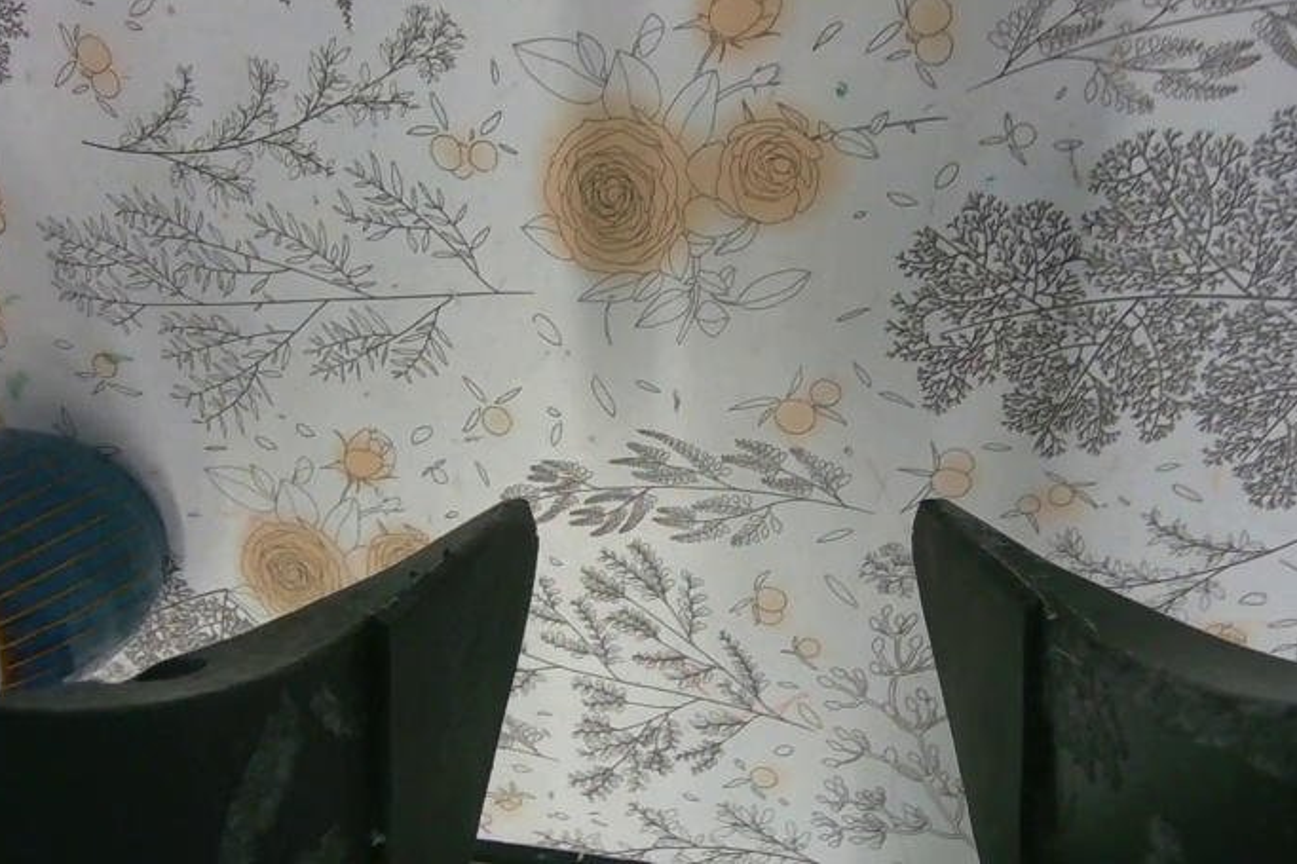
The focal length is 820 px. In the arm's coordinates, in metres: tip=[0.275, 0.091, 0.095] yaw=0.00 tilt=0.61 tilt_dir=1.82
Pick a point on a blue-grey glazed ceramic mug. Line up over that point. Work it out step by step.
Blue-grey glazed ceramic mug: at (40, 530)
Spot straight below the gripper: (777, 396)
Gap right in the image ~ -0.210 m
Gap up in the image ~ -0.038 m
Image right, in the arm's axes = (cos(yaw), sin(yaw)) = (cos(0.00), sin(0.00)) = (1.000, 0.000)
Image up, in the arm's axes = (-sin(yaw), cos(yaw)) = (0.000, 1.000)
Move = gap right * image right + gap up * image up = -0.210 * (1.000, 0.000) + (-0.038) * (0.000, 1.000) = (-0.210, -0.038) m
New position = tip + move = (0.275, 0.091) + (-0.210, -0.038) = (0.065, 0.053) m
Length of the move = sqrt((-0.210)**2 + (-0.038)**2) = 0.213 m
Lined up to begin with (within 0.02 m)? 0.213 >= 0.02, so no
